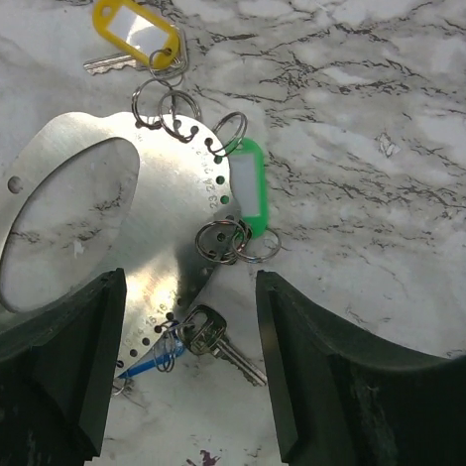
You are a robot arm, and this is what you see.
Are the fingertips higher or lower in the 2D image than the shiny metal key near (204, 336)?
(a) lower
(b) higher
b
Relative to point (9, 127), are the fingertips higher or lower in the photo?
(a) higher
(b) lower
b
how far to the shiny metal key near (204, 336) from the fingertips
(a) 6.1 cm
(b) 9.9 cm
a
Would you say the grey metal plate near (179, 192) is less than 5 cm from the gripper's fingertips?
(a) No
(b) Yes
a
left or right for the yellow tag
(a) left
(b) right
a
